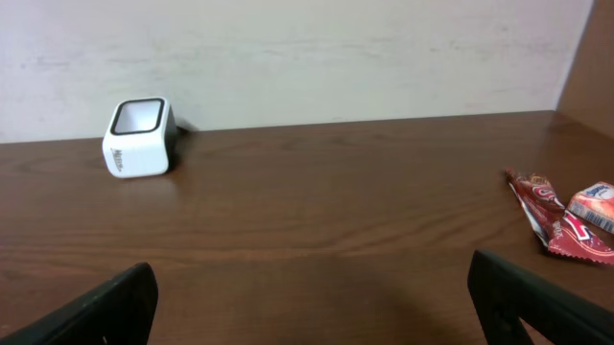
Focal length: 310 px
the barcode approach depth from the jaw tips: 21 cm
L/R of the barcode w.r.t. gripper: right
